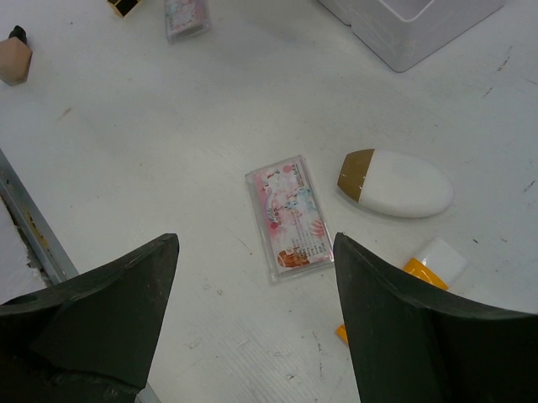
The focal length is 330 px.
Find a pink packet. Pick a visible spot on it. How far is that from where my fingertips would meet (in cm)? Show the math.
Where the fingertips would meet: pixel (255, 243), depth ≈ 14.9 cm
Pink packet: pixel (290, 218), depth ≈ 31.5 cm
Ahead = object depth - fingertip depth = 31.5 - 14.9 = 16.6 cm
Right of the fingertips ≈ 2.6 cm
Down from the fingertips ≈ -0.5 cm
Straight-line distance = sqrt(ahead^2 + right^2 + down^2) = sqrt(16.6^2 + 2.6^2 + (-0.5)^2) = 16.8 cm
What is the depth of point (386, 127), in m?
0.338
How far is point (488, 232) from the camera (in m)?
0.281
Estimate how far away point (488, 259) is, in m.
0.274
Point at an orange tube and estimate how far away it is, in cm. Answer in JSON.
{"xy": [424, 269], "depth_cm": 26.4}
